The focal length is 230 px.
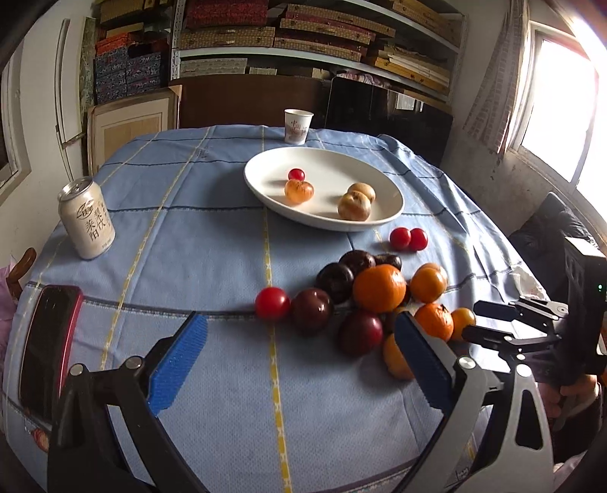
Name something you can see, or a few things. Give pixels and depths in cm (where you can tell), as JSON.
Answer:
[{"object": "red case", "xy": [50, 340]}, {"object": "white plate", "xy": [266, 189]}, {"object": "paper cup", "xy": [298, 127], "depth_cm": 51.3}, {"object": "drink can", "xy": [87, 217]}]

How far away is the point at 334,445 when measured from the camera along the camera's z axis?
4.76 inches

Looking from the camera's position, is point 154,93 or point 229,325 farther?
point 154,93

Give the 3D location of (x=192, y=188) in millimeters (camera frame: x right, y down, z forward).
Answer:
(-173, -100, 339)

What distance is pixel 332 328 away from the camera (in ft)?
0.670

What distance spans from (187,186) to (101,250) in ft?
0.582

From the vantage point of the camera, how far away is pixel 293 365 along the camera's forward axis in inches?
6.81

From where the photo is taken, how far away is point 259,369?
0.166 metres

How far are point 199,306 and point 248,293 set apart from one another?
50 mm

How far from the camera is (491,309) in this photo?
0.610 ft

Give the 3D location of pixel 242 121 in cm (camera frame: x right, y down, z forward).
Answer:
(-33.0, -73.8, 116.7)

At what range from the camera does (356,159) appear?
1.419ft

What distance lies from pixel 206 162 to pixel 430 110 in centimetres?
153.1

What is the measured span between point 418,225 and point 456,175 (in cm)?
151.4

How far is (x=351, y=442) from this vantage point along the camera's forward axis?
0.403 ft

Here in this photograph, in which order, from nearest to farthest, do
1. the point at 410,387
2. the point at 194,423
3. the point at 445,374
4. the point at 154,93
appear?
the point at 445,374, the point at 194,423, the point at 410,387, the point at 154,93

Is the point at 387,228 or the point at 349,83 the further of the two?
the point at 349,83

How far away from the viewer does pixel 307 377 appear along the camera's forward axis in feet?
0.545
